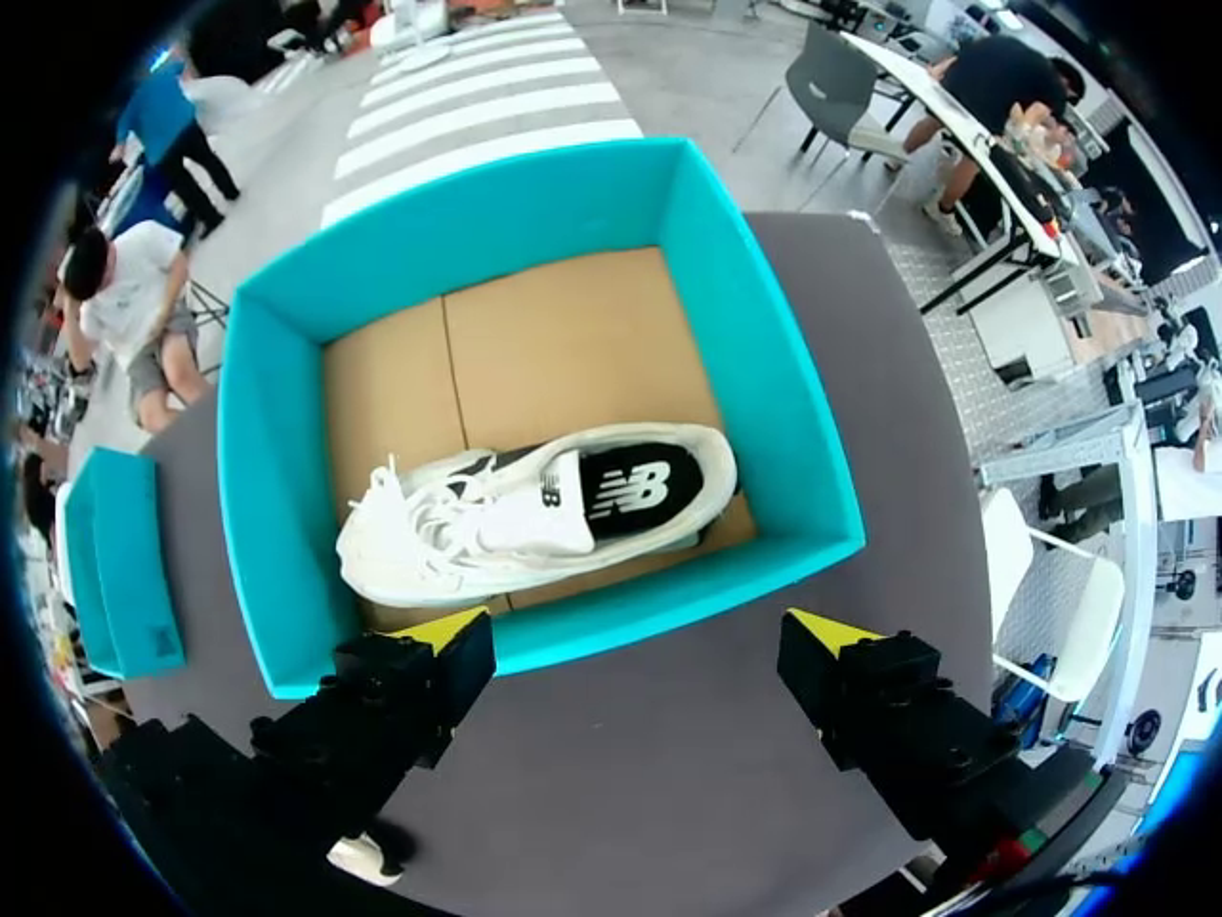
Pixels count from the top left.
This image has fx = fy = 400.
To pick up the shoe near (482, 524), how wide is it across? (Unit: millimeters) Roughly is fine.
~75 mm.
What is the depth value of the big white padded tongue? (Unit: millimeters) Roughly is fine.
~203 mm.
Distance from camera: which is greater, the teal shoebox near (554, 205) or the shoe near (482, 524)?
The teal shoebox.
